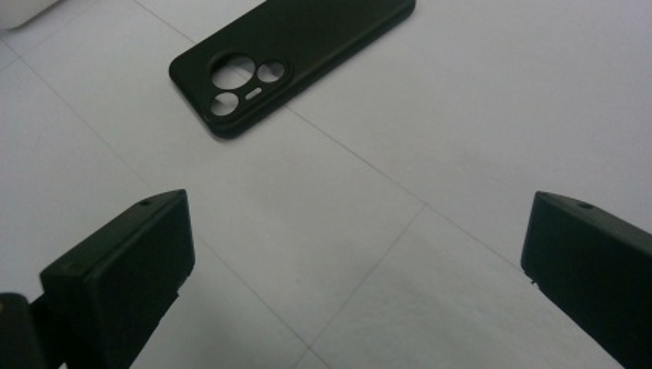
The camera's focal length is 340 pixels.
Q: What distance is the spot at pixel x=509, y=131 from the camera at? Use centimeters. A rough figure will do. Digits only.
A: 19
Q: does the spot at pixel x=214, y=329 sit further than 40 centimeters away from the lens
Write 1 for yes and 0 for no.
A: 0
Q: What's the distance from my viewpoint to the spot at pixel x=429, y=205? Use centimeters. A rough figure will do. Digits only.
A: 18
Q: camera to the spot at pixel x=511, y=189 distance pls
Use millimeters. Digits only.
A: 176
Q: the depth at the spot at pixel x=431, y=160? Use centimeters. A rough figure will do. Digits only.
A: 19
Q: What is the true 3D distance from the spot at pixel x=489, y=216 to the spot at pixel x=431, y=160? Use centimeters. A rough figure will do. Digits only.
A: 4
